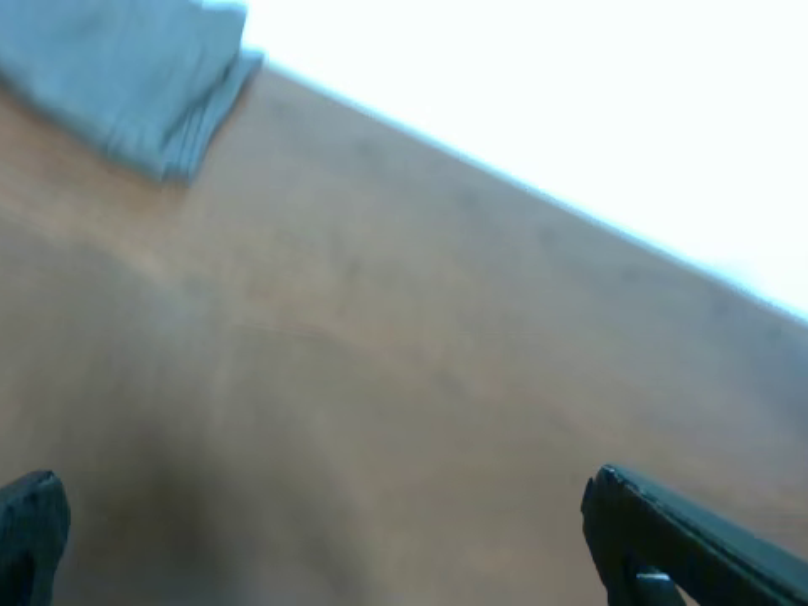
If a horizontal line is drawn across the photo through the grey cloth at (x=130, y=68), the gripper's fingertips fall below it.
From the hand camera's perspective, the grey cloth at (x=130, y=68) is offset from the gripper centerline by 5.4 centimetres up.
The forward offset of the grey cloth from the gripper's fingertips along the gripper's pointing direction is 32.5 centimetres.
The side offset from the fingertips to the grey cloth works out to 13.2 centimetres left.
